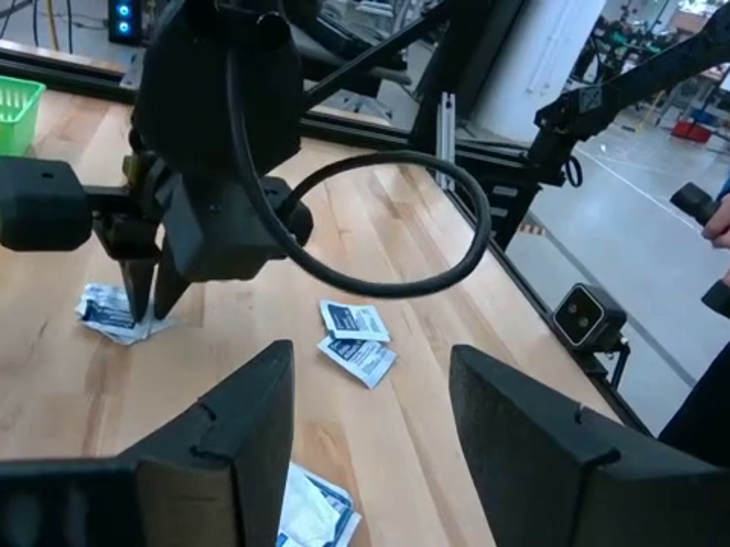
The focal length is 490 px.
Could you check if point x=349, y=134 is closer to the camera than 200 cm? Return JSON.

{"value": true}

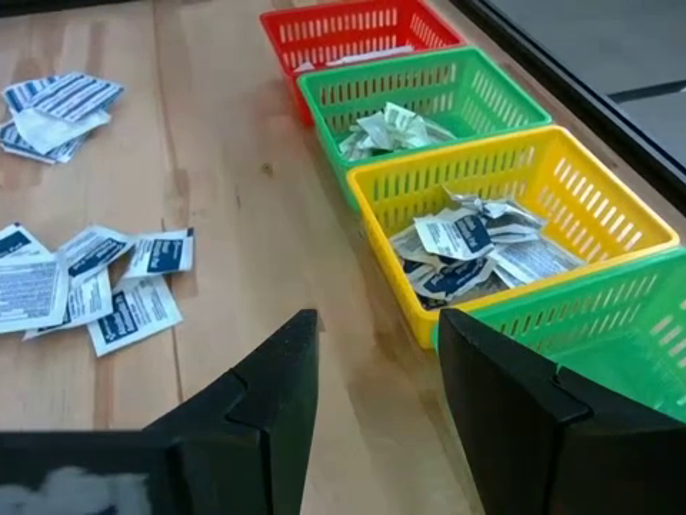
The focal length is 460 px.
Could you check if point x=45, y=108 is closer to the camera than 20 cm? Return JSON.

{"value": false}

